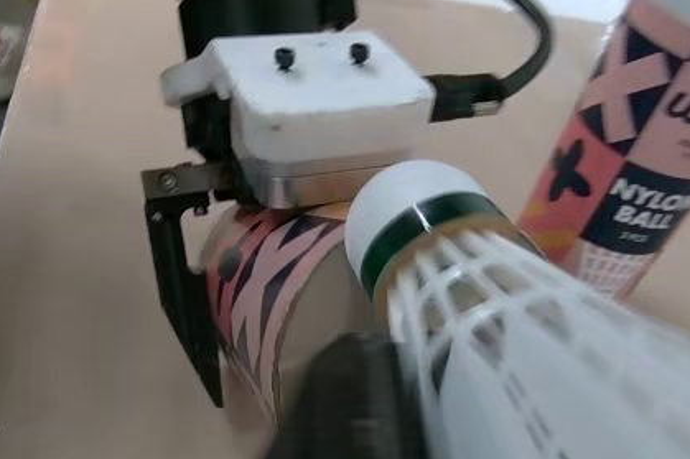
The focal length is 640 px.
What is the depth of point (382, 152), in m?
0.17
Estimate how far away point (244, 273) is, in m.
0.18
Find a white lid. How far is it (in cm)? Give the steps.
Position in the image: (409, 183)
Endpoints: (345, 238), (456, 170)
Apparent span = √((456 - 345)² + (238 - 170)²) = 130 px
True span ≈ 2.3 cm
Distance from the camera = focal length · true span / apparent span = 640 · 2.3 / 130 = 11.3 cm
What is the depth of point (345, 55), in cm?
17.9
